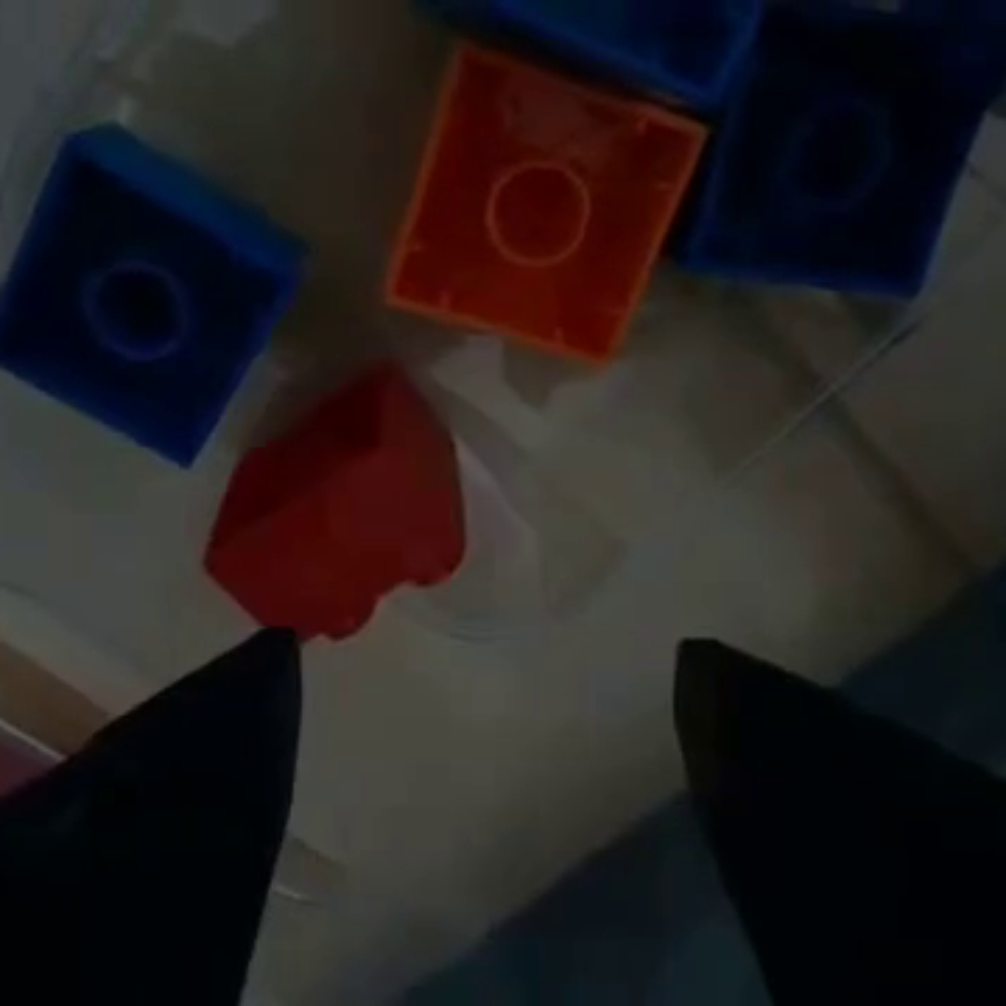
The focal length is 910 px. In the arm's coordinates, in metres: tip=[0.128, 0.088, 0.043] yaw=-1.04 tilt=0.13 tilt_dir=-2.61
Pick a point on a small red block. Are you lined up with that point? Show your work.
Small red block: at (336, 509)
Going straight down, the gripper lands at: (476, 483)
Gap right in the image ≈ -0.021 m
Gap up in the image ≈ 0.010 m, after correcting for the viewing angle (in raw pixels, the point is below the landing spot)
Image right, in the arm's axes = (cos(yaw), sin(yaw)) = (cos(-1.04), sin(-1.04)) = (0.506, -0.862)
Image up, in the arm's axes = (-sin(yaw), cos(yaw)) = (0.862, 0.506)
Move = gap right × image right + gap up × image up = -0.021 × (0.506, -0.862) + 0.010 × (0.862, 0.506) = (-0.002, 0.023) m
Target = tip + move = (0.128, 0.088) + (-0.002, 0.023) = (0.126, 0.111) m
Length of the move = √((-0.002)² + 0.023²) = 0.023 m
Lined up (within 0.02 m)? 0.023 ≥ 0.02, so no
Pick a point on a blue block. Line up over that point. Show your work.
Blue block: at (138, 289)
Going straight down, the gripper lands at: (476, 483)
Gap right in the image ≈ -0.047 m
Gap up in the image ≈ 0.037 m
Image right, in the arm's axes = (cos(yaw), sin(yaw)) = (cos(-1.04), sin(-1.04)) = (0.506, -0.862)
Image up, in the arm's axes = (-sin(yaw), cos(yaw)) = (0.862, 0.506)
Move = gap right × image right + gap up × image up = -0.047 × (0.506, -0.862) + 0.037 × (0.862, 0.506) = (0.008, 0.059) m
Target = tip + move = (0.128, 0.088) + (0.008, 0.059) = (0.136, 0.147) m
Length of the move = √(0.008² + 0.059²) = 0.060 m
Lined up before the move (within 0.02 m)? 0.060 ≥ 0.02, so no
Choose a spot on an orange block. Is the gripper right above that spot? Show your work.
Orange block: at (549, 197)
Going straight down, the gripper lands at: (476, 483)
Gap right in the image ≈ 0.006 m
Gap up in the image ≈ 0.048 m
Image right, in the arm's axes = (cos(yaw), sin(yaw)) = (cos(-1.04), sin(-1.04)) = (0.506, -0.862)
Image up, in the arm's axes = (-sin(yaw), cos(yaw)) = (0.862, 0.506)
Move = gap right × image right + gap up × image up = 0.006 × (0.506, -0.862) + 0.048 × (0.862, 0.506) = (0.044, 0.019) m
Target = tip + move = (0.128, 0.088) + (0.044, 0.019) = (0.172, 0.107) m
Length of the move = √(0.044² + 0.019²) = 0.048 m
Lined up (within 0.02 m)? 0.048 ≥ 0.02, so no
